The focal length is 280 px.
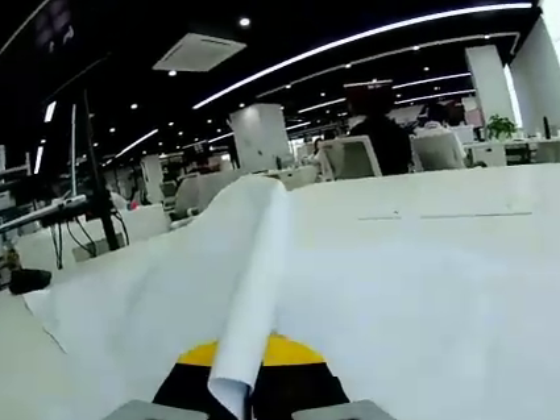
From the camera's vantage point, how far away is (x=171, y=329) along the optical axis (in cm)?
18.9

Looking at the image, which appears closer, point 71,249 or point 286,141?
point 71,249

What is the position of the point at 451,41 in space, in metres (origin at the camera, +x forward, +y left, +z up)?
(3.588, -3.180, 2.982)

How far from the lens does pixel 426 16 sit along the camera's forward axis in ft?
8.858

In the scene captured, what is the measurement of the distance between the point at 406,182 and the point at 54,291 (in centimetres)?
82.1

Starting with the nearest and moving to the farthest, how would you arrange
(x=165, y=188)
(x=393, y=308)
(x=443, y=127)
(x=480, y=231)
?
(x=393, y=308) → (x=480, y=231) → (x=443, y=127) → (x=165, y=188)

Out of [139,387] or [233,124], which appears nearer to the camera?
[139,387]

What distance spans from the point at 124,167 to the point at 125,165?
56 millimetres

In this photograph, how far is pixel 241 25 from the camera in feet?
9.249

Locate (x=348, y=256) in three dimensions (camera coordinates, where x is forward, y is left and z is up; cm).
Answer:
(29.4, -7.5, -5.0)

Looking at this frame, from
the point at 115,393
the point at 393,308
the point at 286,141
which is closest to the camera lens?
the point at 115,393

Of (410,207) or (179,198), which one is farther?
(179,198)

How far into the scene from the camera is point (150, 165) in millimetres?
4456

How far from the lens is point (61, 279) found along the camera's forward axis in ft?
1.189

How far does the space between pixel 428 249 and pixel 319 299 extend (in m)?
0.135

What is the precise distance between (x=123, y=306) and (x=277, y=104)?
5124 mm

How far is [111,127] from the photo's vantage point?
14.545 ft

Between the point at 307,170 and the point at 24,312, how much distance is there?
11.911 ft

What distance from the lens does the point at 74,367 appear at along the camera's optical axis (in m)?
0.139

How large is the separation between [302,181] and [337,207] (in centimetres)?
319.3

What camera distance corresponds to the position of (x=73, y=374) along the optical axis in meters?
0.130

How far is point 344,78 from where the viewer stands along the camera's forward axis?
499.6 centimetres

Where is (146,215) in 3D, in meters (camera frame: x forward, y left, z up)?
(1.941, 1.008, -0.040)
